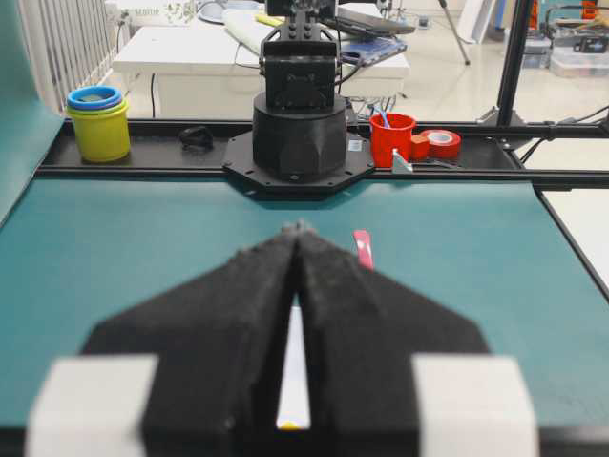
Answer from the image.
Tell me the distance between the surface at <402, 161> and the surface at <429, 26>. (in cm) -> 392.2
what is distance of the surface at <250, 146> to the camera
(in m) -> 0.855
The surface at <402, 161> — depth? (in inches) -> 32.6
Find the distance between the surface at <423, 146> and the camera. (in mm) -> 889
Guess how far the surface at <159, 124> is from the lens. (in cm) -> 93.9
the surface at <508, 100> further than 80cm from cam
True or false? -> True
